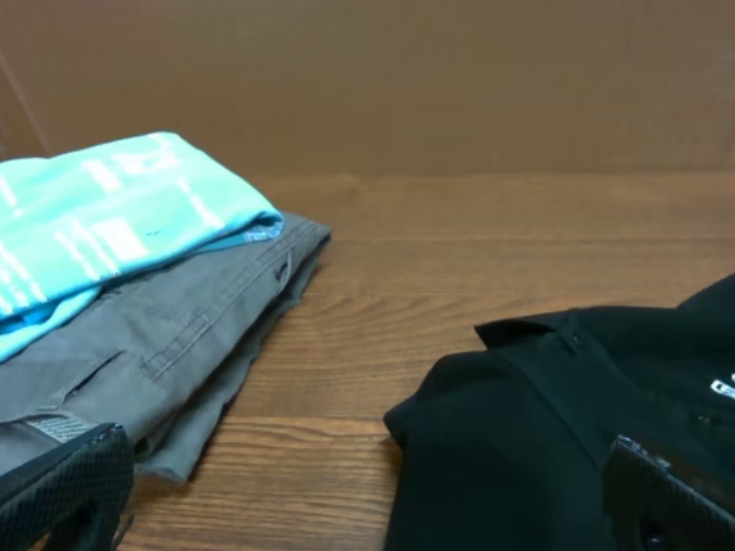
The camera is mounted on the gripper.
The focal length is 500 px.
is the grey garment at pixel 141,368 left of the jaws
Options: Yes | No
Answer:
Yes
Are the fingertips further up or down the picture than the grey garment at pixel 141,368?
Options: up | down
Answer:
down
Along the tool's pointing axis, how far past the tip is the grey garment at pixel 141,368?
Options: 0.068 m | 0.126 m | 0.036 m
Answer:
0.126 m
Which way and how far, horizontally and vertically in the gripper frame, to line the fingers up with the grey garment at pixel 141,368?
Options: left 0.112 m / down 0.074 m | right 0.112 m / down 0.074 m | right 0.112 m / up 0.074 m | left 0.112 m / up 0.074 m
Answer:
left 0.112 m / down 0.074 m
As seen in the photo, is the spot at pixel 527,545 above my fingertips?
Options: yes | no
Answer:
no
